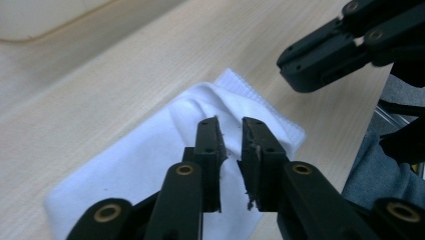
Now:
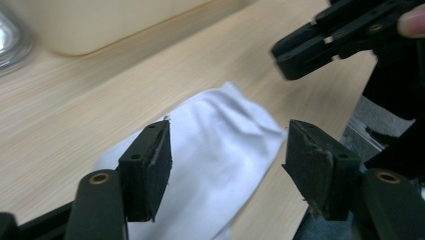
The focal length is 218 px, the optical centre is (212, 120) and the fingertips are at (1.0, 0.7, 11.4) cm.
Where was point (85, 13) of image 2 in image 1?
out of view
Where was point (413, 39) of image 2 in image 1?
out of view
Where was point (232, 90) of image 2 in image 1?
[232, 80]
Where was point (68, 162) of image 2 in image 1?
[21, 192]
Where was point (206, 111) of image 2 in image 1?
[191, 116]
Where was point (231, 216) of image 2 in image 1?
out of view
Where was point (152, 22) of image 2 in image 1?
out of view
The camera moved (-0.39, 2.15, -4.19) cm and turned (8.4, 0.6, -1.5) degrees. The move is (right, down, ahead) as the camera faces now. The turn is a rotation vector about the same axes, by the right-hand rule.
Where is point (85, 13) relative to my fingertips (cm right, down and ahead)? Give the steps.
Same point in image 1: out of view, so can't triangulate
Depth by eye ≈ 15.0 cm
Right of the camera = (x - centre x) × depth / focal length = (85 - 212) × 15.0 / 218 = -8.7 cm
Down from the camera = (y - centre y) × depth / focal length = (13 - 120) × 15.0 / 218 = -7.4 cm
Offset = (right, down, depth) - fingertips = (-8.7, -7.4, 15.0) - (1.0, 0.7, 11.4) = (-9.7, -8.1, 3.6) cm
Would closing now pinch that exact spot? no
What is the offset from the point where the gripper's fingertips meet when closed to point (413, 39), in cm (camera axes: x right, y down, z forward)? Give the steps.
Same point in image 1: out of view, so can't triangulate
Depth by eye ≈ 13.9 cm
Right of the camera = (x - centre x) × depth / focal length = (413 - 212) × 13.9 / 218 = 12.8 cm
Down from the camera = (y - centre y) × depth / focal length = (39 - 120) × 13.9 / 218 = -5.2 cm
Offset = (right, down, depth) - fingertips = (12.8, -5.2, 13.9) - (1.0, 0.7, 11.4) = (11.8, -5.9, 2.5) cm
Would closing now pinch that exact spot? no
